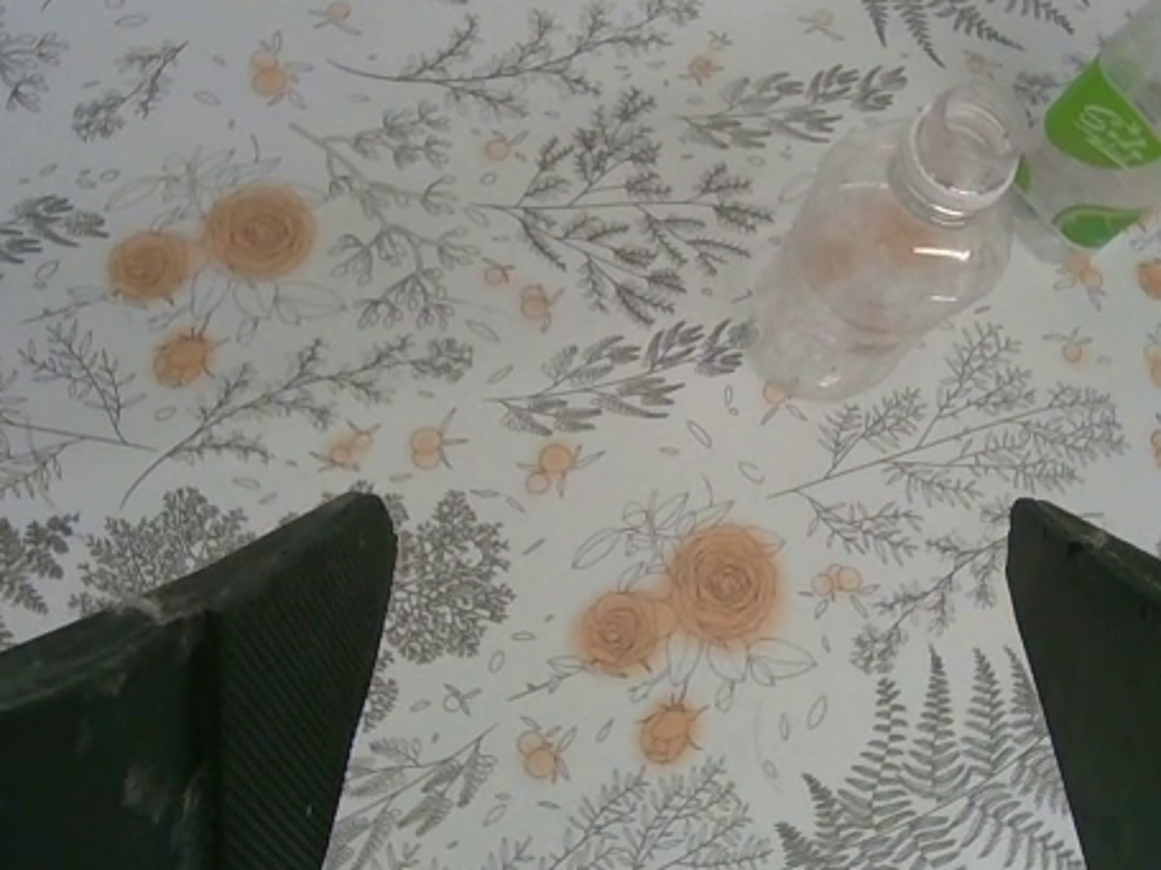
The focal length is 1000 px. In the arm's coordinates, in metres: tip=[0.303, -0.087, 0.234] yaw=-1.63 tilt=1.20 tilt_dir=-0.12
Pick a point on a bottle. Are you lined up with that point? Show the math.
Bottle: pixel (896, 241)
Where the gripper would land if lowered vertically: (601, 637)
Offset right in the picture ≈ 0.072 m
Offset up in the picture ≈ 0.101 m
Picture right, in the arm's axes = (cos(yaw), sin(yaw)) = (cos(-1.63), sin(-1.63)) = (-0.059, -0.998)
Picture up, in the arm's axes = (-sin(yaw), cos(yaw)) = (0.998, -0.059)
Move = offset right × picture right + offset up × picture up = 0.072 × (-0.059, -0.998) + 0.101 × (0.998, -0.059) = (0.097, -0.078) m
Goal = tip + move = (0.303, -0.087) + (0.097, -0.078) = (0.400, -0.165) m
Distance to move = √(0.097² + (-0.078)²) = 0.124 m
Lined up (within 0.02 m)? 0.124 ≥ 0.02, so no
